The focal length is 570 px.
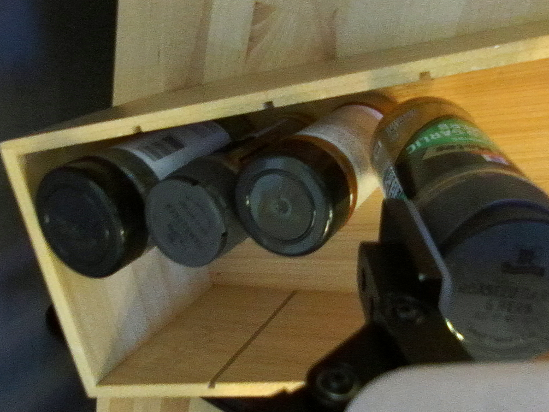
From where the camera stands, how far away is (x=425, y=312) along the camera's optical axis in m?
0.114

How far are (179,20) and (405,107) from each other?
0.574ft

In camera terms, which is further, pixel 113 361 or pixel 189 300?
pixel 189 300

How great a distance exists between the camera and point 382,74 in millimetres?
220

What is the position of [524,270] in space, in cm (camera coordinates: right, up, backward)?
(6.0, -1.5, -14.1)

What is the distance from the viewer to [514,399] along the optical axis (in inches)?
3.00

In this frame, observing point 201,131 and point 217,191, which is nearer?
point 217,191

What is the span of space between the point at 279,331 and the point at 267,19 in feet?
0.585

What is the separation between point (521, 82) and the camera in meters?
0.269

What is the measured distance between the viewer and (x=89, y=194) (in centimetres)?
24.9

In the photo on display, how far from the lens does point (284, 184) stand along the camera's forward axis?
0.722ft

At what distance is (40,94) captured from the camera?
1.739 feet

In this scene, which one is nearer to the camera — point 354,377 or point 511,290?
point 354,377

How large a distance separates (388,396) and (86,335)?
0.263m

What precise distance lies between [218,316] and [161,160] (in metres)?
0.126

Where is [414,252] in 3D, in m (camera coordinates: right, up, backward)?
(0.031, -0.010, -0.128)

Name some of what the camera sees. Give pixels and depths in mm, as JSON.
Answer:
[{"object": "green label", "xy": [441, 137], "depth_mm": 197}]

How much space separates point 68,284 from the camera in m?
0.299
